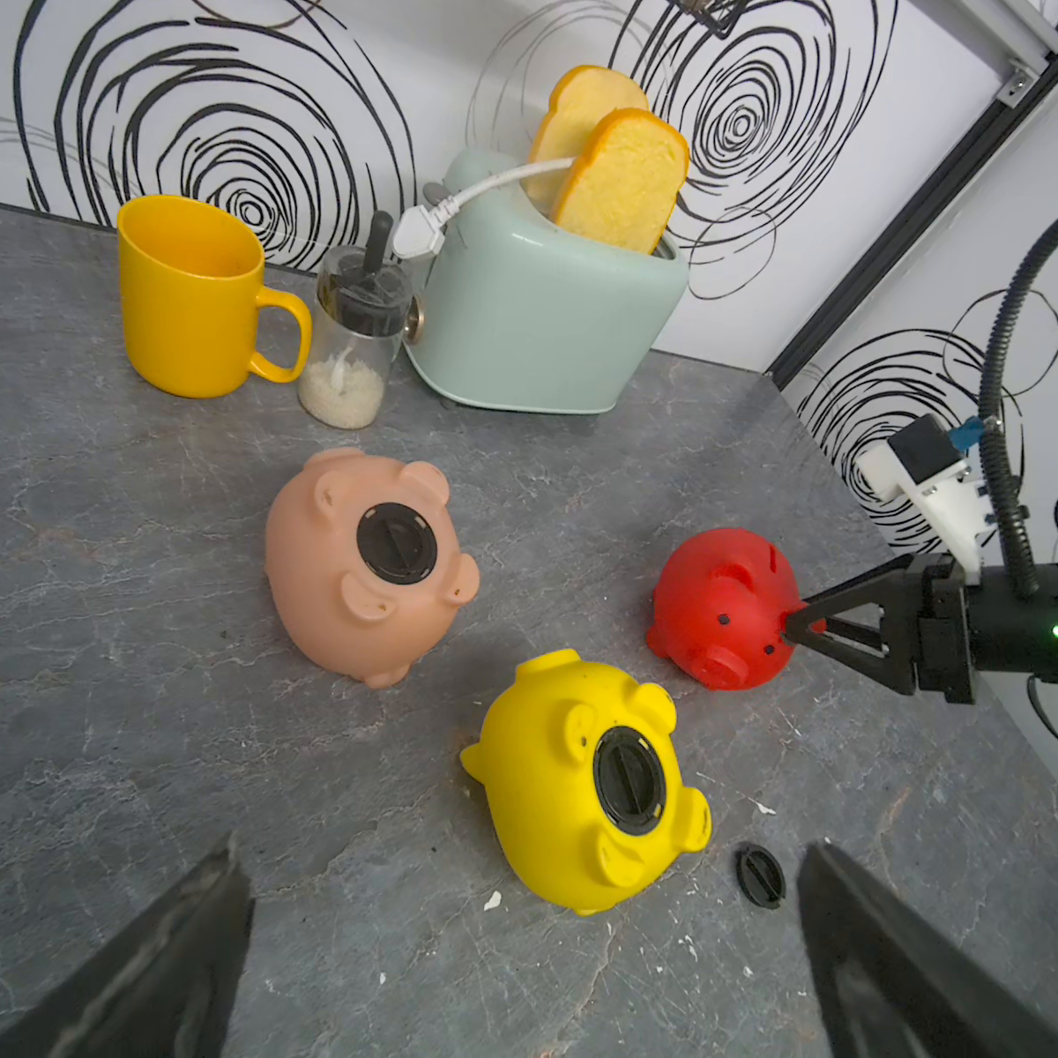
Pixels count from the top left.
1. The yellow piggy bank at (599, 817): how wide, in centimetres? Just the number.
9.7
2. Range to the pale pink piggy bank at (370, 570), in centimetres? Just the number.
29.1
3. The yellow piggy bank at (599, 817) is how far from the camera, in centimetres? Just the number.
26.6
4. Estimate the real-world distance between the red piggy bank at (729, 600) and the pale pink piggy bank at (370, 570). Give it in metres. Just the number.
0.246
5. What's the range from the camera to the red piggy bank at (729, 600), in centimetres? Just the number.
40.5
